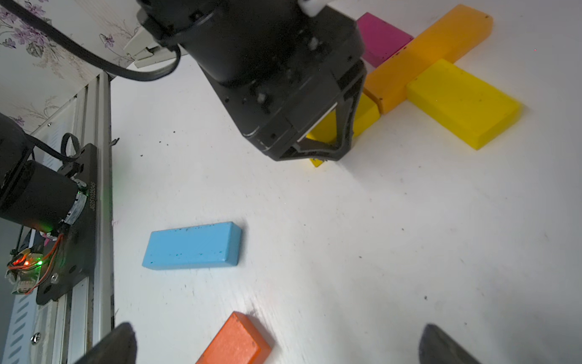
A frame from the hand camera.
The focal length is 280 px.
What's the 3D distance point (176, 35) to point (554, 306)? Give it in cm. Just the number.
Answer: 19.7
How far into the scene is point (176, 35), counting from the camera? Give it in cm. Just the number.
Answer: 11.3
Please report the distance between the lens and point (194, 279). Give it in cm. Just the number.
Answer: 21.8
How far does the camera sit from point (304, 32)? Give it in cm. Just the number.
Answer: 13.4
